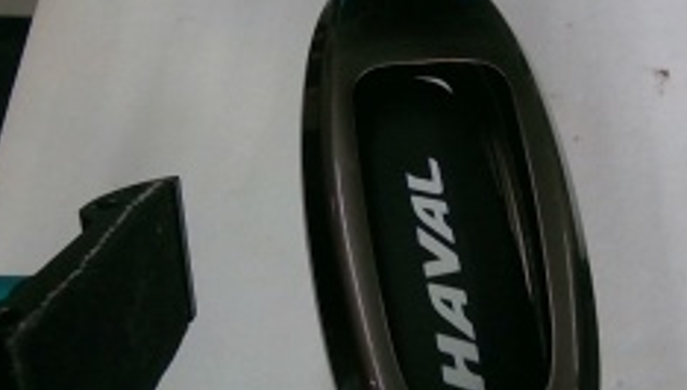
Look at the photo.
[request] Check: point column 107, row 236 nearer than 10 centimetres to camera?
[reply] yes
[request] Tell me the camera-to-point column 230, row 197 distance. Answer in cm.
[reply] Looking through the camera, point column 230, row 197 is about 23.4 centimetres away.
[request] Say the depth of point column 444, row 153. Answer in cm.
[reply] Point column 444, row 153 appears at a camera distance of 10.1 centimetres.
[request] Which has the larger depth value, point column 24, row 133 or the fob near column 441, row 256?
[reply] For point column 24, row 133 versus the fob near column 441, row 256, the deeper object is point column 24, row 133.
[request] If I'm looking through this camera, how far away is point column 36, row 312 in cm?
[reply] Point column 36, row 312 is at a depth of 6.4 centimetres.
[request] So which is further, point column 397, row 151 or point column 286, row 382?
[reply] When point column 397, row 151 and point column 286, row 382 are compared by camera distance, the farther is point column 286, row 382.
